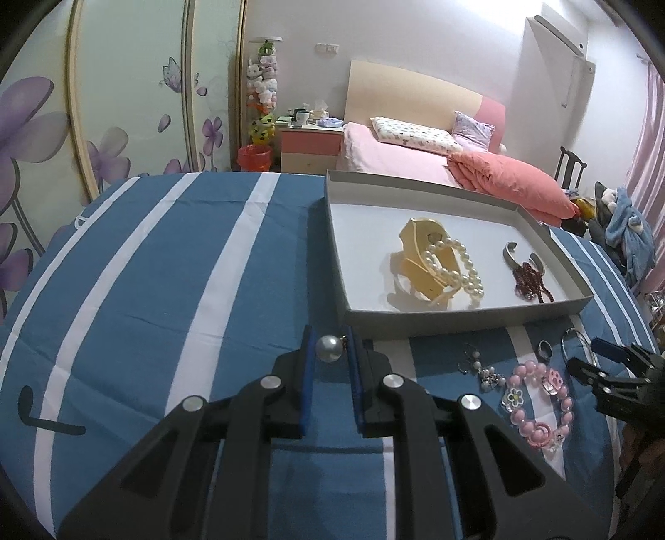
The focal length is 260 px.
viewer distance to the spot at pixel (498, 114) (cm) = 161
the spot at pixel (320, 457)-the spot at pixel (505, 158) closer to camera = spot at pixel (320, 457)
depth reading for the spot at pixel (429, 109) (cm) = 167
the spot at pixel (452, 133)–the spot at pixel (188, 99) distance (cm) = 196
